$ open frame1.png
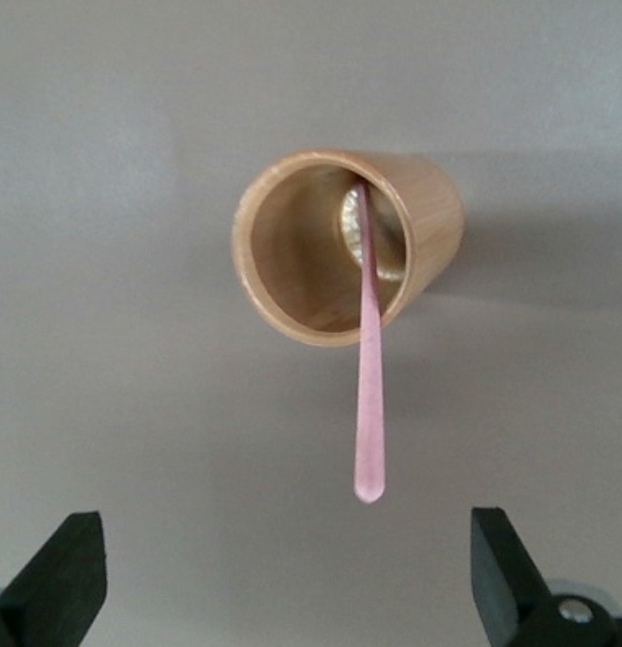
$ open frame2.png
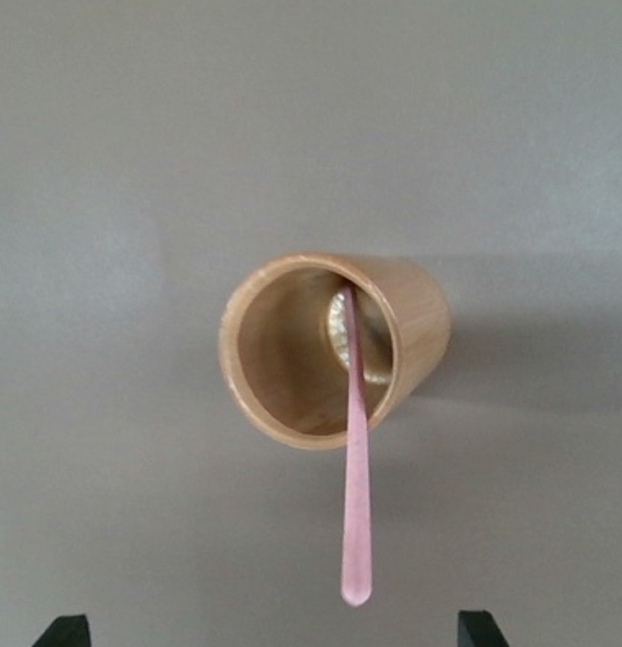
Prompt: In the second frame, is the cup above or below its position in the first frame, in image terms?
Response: below

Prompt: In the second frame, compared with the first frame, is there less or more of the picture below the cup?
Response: less

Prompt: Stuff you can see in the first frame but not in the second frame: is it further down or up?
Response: down

